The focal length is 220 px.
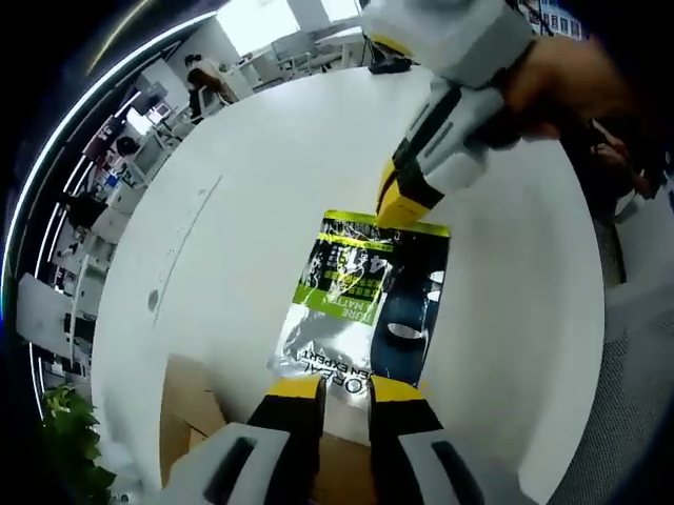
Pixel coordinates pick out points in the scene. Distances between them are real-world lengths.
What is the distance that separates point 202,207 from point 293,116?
24.0 centimetres

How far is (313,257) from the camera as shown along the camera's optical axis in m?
0.20

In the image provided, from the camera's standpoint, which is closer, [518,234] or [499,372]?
[499,372]

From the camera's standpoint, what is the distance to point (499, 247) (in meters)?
0.16

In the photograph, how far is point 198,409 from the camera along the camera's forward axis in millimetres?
89

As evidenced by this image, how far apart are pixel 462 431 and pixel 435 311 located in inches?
3.93

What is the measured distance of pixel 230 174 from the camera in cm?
31.5

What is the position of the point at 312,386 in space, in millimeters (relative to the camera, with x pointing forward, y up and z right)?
(98, -55, -17)

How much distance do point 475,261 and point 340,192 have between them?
0.15 meters

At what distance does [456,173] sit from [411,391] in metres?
0.11

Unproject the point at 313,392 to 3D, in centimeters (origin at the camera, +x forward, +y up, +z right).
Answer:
(9.2, -5.5, -1.6)

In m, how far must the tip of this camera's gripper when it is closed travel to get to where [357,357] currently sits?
0.04

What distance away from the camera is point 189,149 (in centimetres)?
49.6

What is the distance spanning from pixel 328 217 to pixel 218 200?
0.21 meters

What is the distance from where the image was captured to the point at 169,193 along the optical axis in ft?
1.32

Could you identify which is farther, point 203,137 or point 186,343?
point 203,137

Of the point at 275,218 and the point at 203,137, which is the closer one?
the point at 275,218

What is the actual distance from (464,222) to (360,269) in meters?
0.10

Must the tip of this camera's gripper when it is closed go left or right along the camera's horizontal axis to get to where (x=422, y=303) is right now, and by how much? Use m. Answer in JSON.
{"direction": "right", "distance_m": 0.060}

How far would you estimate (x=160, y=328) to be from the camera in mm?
240

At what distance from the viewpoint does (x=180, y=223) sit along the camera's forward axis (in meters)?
0.32

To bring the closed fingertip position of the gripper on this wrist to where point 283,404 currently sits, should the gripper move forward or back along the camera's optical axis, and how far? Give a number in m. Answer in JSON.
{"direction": "back", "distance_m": 0.043}

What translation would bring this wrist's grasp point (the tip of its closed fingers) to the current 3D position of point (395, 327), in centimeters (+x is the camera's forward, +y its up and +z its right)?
(3.6, 1.1, 3.8)

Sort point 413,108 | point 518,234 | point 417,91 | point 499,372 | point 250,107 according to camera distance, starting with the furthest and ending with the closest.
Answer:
point 250,107 → point 417,91 → point 413,108 → point 518,234 → point 499,372

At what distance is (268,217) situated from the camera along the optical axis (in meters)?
0.24

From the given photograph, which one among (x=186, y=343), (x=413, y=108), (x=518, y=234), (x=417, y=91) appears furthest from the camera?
(x=417, y=91)

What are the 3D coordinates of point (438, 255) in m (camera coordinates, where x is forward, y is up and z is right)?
(0.172, 0.016, 0.075)
